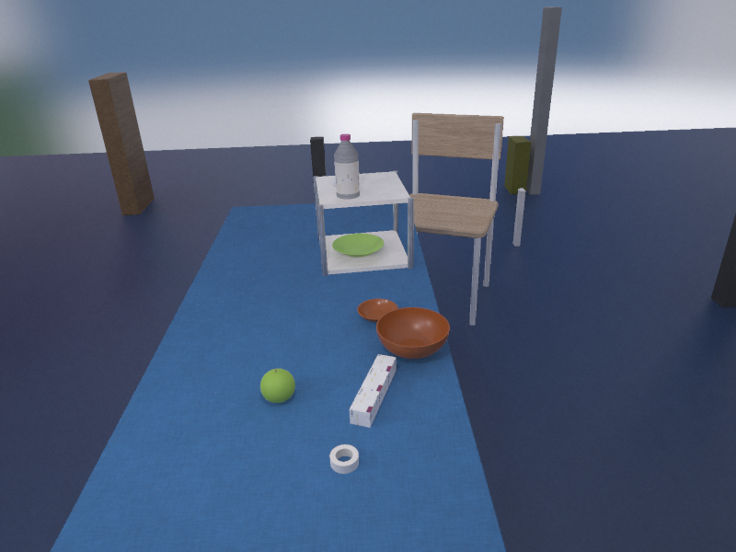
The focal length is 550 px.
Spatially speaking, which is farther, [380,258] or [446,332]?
[380,258]

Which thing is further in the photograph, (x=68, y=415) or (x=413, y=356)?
(x=68, y=415)

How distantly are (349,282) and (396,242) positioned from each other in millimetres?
295

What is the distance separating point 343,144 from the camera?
1.56m

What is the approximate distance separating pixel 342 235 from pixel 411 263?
0.33 metres

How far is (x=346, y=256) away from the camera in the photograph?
1.77 meters

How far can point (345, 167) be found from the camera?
5.171 feet

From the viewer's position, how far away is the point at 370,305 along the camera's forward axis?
1.49 m

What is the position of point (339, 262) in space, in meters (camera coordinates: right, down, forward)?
(-0.088, -0.042, 1.731)

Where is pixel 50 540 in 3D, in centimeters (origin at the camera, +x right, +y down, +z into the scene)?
(-91.2, 75.9, 158.8)

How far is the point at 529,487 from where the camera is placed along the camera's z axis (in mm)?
1700

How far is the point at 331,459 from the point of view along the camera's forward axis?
1.00m

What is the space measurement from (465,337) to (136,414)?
157.1 cm

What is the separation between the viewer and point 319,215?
5.221 feet

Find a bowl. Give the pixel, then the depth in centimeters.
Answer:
[412,332], 137.4 centimeters

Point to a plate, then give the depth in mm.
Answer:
(358, 244), 1840 mm

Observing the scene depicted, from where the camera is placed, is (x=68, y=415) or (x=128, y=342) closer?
(x=68, y=415)

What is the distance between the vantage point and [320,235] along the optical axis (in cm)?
162.0

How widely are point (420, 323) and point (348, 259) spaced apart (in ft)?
1.48
